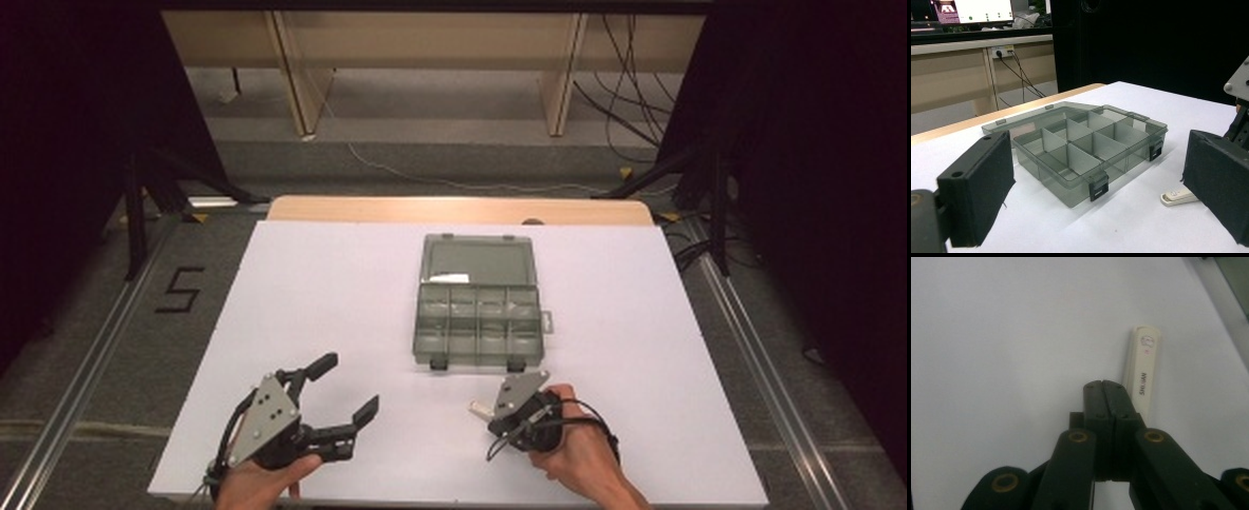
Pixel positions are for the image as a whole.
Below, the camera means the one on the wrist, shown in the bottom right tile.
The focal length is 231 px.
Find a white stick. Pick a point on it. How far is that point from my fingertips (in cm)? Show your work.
Where the fingertips would meet: pixel (1098, 396), depth ≈ 11.2 cm
White stick: pixel (1142, 370), depth ≈ 12.2 cm
Forward = object depth - fingertip depth = 12.2 - 11.2 = 1.0 cm
Right of the fingertips ≈ 2.4 cm
Down from the fingertips ≈ -1.4 cm
Distance = sqrt(forward^2 + right^2 + down^2) = sqrt(1.0^2 + 2.4^2 + (-1.4)^2) = 3.0 cm
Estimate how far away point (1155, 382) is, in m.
0.122
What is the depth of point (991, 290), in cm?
13.1
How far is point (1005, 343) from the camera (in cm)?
12.3
